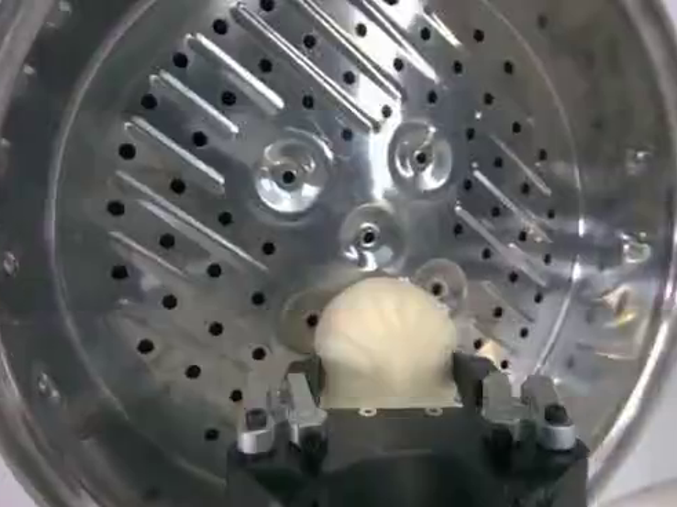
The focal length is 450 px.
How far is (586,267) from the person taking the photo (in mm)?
259

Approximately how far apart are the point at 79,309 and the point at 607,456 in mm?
248

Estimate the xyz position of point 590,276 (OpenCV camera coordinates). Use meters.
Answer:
(0.149, 0.013, 0.256)

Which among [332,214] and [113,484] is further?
[332,214]

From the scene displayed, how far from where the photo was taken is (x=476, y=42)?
0.785 feet

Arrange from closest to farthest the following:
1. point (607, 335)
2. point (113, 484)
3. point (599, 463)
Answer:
1. point (113, 484)
2. point (599, 463)
3. point (607, 335)

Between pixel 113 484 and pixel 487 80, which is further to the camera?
pixel 487 80

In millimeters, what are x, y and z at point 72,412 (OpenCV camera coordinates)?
(-107, 64, 186)

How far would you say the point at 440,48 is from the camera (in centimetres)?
23.3

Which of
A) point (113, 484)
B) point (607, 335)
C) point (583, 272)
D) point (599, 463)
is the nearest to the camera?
point (113, 484)

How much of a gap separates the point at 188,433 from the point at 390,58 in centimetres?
21.2

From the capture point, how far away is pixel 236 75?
207 mm

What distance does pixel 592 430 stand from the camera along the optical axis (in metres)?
0.209

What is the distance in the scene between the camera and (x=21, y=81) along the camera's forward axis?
136mm

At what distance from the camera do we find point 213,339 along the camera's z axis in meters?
0.222

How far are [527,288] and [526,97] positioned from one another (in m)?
0.112

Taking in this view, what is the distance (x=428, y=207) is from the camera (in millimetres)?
242

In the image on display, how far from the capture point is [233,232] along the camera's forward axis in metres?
0.218

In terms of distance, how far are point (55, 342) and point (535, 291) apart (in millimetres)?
250

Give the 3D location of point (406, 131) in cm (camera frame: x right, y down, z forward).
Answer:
(3.5, -6.3, 23.4)

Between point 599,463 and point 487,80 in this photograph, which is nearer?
point 599,463

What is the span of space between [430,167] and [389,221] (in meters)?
0.037

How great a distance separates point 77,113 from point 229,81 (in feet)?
0.206
